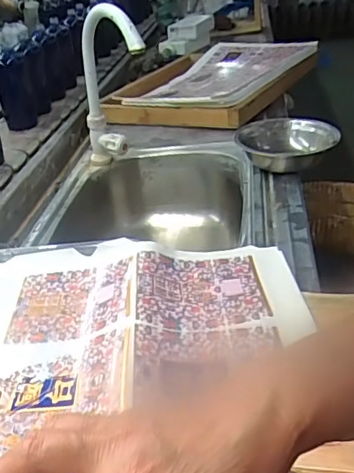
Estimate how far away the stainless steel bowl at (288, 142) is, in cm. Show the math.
Edges: (234, 138), (341, 138)
Physical size ≈ 18.1 cm
Size in the image = 341 − 234 = 107 px
Focal length ≈ 510 px
Depth = focal length × physical size ÷ size in the image = 510 × 18.1 ÷ 107 = 86.3 cm
